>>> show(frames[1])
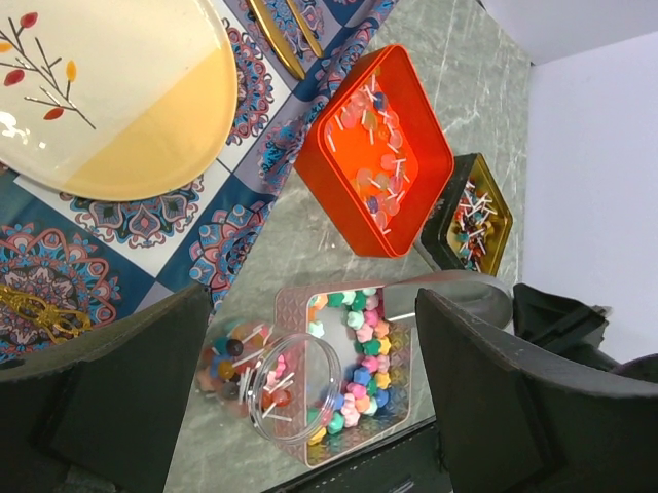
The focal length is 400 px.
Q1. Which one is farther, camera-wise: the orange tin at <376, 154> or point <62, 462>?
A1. the orange tin at <376, 154>

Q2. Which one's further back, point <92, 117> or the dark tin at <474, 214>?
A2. the dark tin at <474, 214>

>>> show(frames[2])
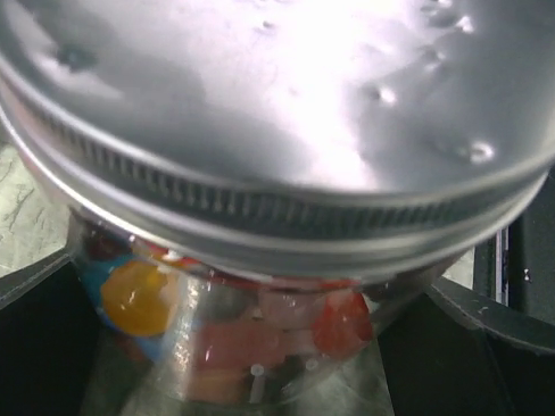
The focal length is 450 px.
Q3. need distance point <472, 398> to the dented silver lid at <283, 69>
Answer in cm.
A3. roughly 6.5 centimetres

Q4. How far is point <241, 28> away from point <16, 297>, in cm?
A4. roughly 7.1 centimetres

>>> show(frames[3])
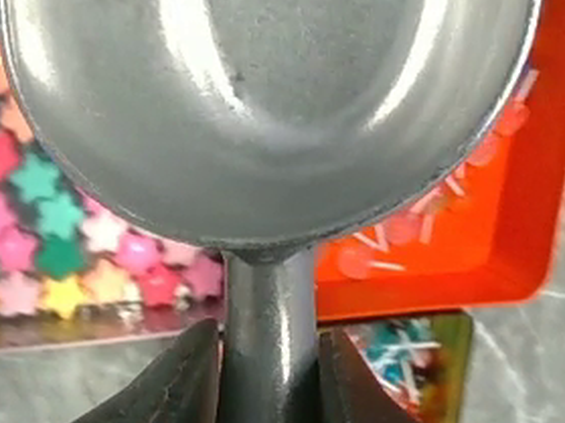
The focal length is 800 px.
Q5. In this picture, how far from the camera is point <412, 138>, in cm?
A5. roughly 12.7 centimetres

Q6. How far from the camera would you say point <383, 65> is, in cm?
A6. roughly 13.0 centimetres

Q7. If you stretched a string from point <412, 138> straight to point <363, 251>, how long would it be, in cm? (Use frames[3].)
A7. roughly 34.5 centimetres

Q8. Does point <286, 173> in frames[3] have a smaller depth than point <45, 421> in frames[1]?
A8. no

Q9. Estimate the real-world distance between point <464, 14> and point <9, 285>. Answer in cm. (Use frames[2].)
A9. roughly 10.2 centimetres

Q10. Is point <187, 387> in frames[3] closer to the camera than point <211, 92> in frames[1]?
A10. yes

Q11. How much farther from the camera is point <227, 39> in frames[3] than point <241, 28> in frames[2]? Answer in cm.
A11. 7.1 centimetres

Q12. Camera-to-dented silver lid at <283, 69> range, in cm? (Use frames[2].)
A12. roughly 5.8 centimetres

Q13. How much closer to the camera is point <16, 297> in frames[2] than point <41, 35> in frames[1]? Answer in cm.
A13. 17.2 centimetres

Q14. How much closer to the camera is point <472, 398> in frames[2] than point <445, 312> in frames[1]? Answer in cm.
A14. 3.5 centimetres

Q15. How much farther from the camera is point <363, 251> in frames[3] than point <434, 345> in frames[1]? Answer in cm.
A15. 34.4 centimetres

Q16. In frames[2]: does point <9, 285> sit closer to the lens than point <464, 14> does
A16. no

